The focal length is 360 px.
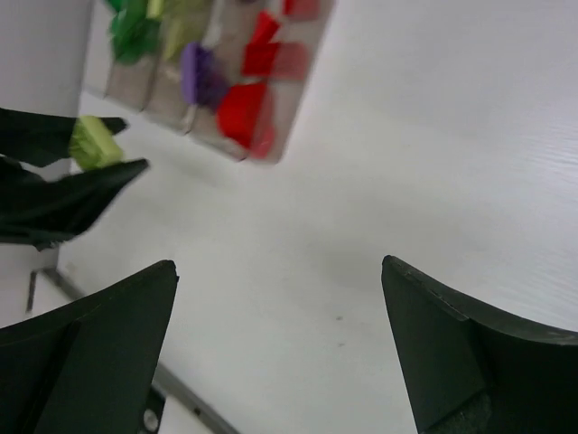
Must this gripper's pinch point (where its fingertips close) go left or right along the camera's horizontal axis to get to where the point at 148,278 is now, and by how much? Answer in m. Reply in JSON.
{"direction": "left", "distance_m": 0.043}

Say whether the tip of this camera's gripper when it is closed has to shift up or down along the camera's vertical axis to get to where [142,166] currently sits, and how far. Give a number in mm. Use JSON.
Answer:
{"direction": "up", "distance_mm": 61}

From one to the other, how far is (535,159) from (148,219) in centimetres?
45.7

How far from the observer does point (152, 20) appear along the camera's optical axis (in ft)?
1.45

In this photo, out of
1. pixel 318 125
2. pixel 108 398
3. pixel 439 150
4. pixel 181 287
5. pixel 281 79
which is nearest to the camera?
pixel 108 398

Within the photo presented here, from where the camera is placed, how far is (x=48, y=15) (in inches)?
22.94

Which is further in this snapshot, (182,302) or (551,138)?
(182,302)

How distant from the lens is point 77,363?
81mm

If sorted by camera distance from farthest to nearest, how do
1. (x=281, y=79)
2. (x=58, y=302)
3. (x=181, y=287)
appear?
(x=58, y=302) > (x=181, y=287) > (x=281, y=79)

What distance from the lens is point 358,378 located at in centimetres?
35.2

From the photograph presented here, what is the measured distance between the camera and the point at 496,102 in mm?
275

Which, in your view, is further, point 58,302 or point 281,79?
point 58,302

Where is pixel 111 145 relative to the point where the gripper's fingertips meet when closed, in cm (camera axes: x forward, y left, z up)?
(11.4, 12.8, 7.4)

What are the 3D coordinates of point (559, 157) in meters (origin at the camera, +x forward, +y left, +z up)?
(0.256, -0.195, 0.045)

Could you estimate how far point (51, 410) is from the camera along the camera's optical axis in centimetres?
7.2

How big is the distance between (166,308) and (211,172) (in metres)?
0.32

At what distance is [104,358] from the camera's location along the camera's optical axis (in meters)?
0.09

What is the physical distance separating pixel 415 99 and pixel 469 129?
0.05m

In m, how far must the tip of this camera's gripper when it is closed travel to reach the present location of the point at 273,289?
0.26

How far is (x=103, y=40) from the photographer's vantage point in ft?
1.76

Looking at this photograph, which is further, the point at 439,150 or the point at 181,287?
the point at 181,287

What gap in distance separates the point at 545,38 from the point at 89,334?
0.33 metres

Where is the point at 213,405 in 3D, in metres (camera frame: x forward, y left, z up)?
(0.466, 0.101, -0.244)

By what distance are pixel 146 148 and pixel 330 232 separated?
302mm

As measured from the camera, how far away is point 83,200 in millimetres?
268

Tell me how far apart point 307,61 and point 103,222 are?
0.42 m

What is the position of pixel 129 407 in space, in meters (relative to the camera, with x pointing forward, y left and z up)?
(0.106, 0.048, -0.056)
